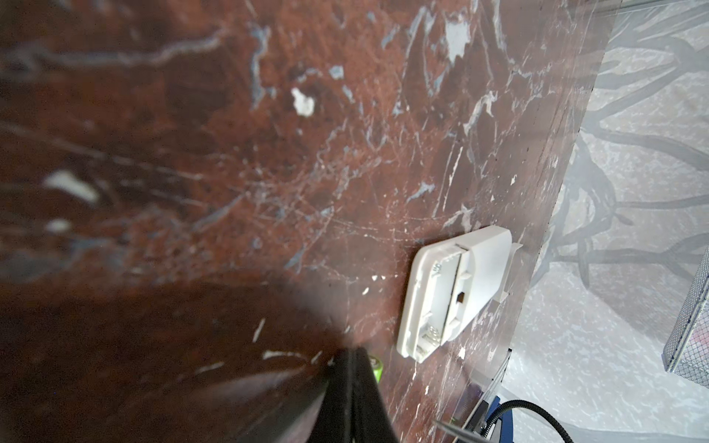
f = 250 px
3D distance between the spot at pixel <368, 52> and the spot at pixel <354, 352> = 9.5 centimetres
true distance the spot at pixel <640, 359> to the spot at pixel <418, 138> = 68.2 centimetres
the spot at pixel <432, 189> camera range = 11.5 centimetres
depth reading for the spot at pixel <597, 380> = 49.6 centimetres
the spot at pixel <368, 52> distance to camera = 6.8 centimetres
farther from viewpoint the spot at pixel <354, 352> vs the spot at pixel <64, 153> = the spot at pixel <354, 352>
